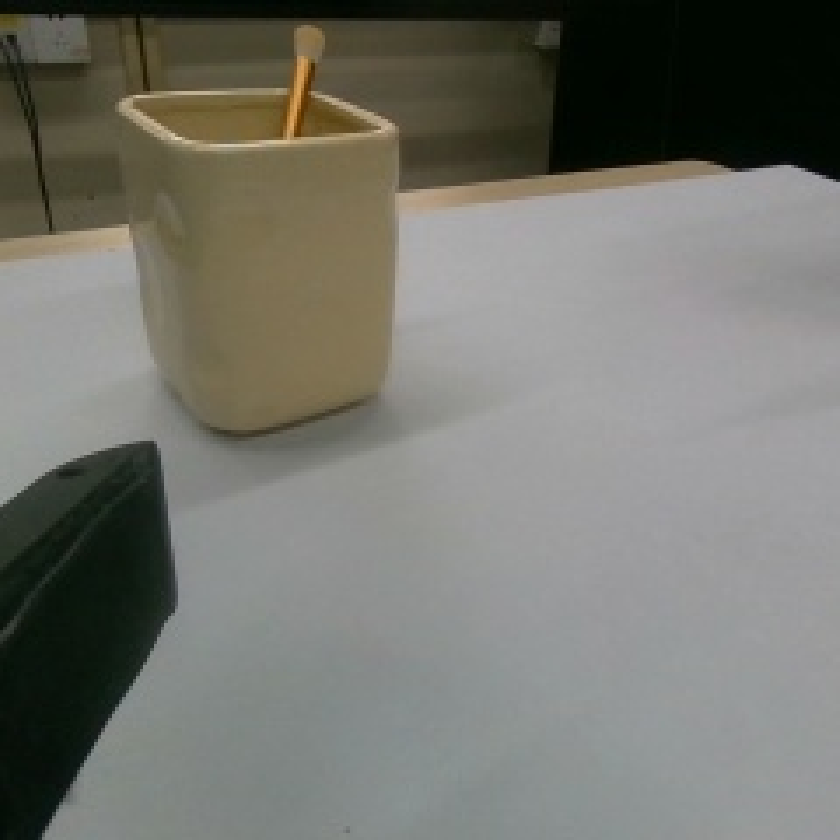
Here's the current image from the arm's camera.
The camera sees the cup @ (264, 253) at a depth of 250 mm.
The physical width of the cup @ (264, 253) comes out to 95 mm.
Measured along its longest side, the cup @ (264, 253) is about 137 mm.
